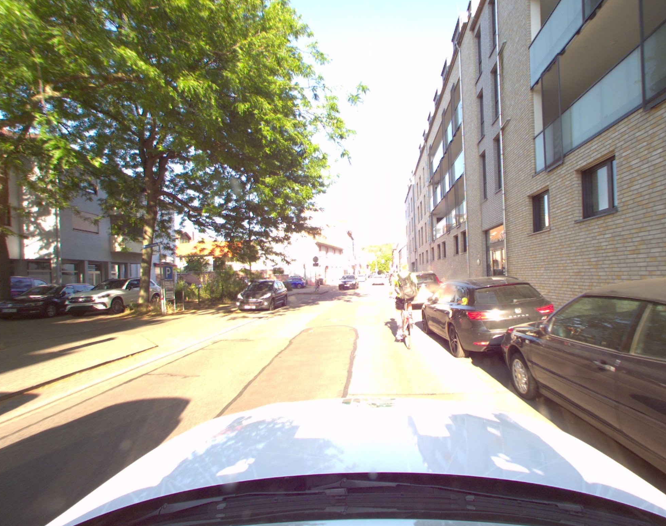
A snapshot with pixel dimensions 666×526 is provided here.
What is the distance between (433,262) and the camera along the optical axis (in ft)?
95.4

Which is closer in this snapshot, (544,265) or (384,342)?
(384,342)

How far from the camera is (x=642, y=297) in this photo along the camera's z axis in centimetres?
223

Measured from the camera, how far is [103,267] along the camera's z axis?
1022 inches

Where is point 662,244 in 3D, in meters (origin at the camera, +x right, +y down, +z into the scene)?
(5.69, -0.31, 5.13)

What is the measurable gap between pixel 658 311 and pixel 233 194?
10.4 meters

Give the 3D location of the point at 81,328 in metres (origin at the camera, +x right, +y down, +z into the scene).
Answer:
(-8.05, 2.11, 11.42)

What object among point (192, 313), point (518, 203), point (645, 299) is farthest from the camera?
point (192, 313)

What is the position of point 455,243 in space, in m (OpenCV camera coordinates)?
(8.21, -1.25, 21.06)

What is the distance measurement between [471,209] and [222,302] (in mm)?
14920

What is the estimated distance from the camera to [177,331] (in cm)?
1043

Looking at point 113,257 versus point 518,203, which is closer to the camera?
point 518,203

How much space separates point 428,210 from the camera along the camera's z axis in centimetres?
3075

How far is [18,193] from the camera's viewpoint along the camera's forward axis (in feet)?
71.9

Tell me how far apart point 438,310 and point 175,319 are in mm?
10136

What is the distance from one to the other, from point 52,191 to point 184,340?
14.3 meters

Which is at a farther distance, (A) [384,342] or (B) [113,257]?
(B) [113,257]

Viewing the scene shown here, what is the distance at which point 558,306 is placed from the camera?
3178 millimetres

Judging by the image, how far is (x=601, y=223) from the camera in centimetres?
667

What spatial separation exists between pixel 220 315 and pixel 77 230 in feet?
52.0

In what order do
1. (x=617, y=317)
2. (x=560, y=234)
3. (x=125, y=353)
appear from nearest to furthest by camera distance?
(x=617, y=317), (x=125, y=353), (x=560, y=234)

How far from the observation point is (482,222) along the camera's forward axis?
15088 mm

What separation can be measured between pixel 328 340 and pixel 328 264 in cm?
5013
